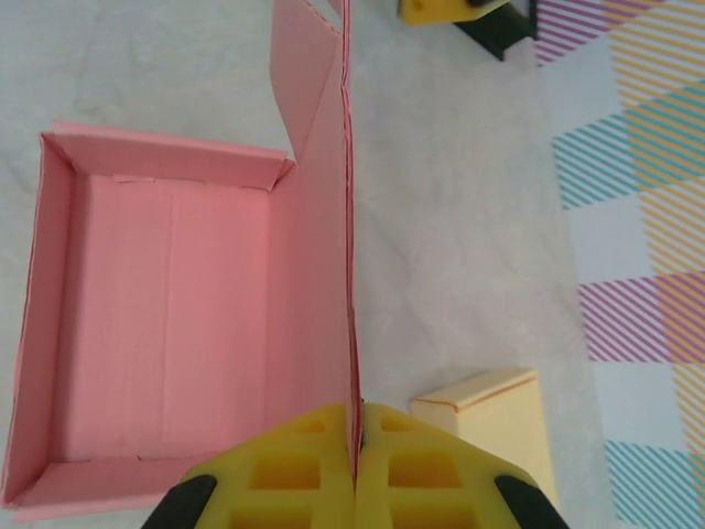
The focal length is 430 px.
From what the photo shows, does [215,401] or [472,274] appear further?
[472,274]

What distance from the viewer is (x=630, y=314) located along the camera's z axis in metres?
0.455

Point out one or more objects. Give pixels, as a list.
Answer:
- tall panel (320, 220)

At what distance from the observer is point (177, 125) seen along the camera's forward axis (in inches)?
9.79

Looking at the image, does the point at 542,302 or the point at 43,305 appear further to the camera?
the point at 542,302

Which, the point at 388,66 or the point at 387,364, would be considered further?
the point at 388,66

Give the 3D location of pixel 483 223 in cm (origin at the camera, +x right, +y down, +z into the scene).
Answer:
(12.8, -4.0, 40.7)

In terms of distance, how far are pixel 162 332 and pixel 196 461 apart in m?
0.064

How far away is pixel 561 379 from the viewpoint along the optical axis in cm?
44.8

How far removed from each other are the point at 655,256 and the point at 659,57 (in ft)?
0.640

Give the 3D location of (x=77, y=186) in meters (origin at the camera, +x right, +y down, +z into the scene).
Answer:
(-0.132, -0.039, 0.211)

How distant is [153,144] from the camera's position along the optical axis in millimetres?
192

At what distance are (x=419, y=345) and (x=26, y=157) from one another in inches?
10.67

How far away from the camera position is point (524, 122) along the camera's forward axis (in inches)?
18.84

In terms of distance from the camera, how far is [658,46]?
42.2cm

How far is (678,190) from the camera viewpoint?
41.6 centimetres

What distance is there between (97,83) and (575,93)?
1.570 feet

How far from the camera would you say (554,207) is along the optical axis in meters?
0.490
